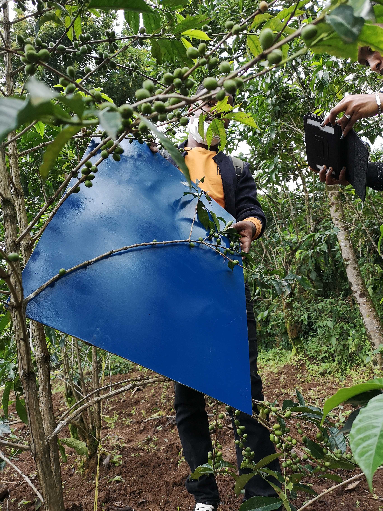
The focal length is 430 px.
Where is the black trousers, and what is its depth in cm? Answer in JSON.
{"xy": [201, 434], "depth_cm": 169.1}
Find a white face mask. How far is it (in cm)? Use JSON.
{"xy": [195, 130], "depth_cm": 204.5}
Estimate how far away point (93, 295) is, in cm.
105.0
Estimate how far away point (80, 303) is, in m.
1.032
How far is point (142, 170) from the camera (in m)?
1.317
